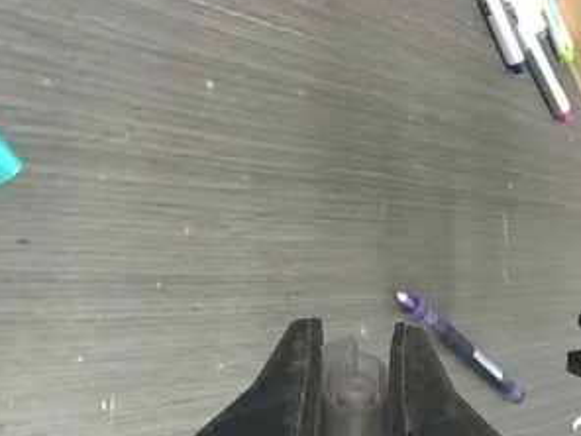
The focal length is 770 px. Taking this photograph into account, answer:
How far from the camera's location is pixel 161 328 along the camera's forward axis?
255 mm

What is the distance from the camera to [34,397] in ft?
0.74

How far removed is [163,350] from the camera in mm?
255

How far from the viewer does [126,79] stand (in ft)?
0.83

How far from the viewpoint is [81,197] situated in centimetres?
23.9

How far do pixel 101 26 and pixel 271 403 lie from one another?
7.01 inches

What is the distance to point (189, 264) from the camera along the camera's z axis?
10.45 inches

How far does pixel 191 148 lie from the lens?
0.27 meters

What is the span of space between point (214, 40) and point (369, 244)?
4.31 inches

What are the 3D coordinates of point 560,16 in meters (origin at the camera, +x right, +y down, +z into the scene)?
(0.161, -0.120, 0.449)

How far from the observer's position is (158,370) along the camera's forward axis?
0.833ft

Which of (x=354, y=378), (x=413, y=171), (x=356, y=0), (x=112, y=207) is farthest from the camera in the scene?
(x=413, y=171)

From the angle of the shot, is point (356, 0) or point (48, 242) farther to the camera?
point (356, 0)

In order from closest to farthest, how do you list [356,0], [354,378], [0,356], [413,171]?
1. [354,378]
2. [0,356]
3. [356,0]
4. [413,171]

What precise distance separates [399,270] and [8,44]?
0.621 feet

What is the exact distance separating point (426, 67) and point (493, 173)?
0.07m

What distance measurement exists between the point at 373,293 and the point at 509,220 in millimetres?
123

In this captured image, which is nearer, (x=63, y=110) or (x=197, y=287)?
(x=63, y=110)

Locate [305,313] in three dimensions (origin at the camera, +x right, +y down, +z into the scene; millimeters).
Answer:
(6, 38, 303)

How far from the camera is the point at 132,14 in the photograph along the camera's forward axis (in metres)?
0.26

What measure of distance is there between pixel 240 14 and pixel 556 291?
26.9cm

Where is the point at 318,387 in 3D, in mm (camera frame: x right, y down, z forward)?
(4, 26, 115)

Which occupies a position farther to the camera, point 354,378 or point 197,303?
point 197,303
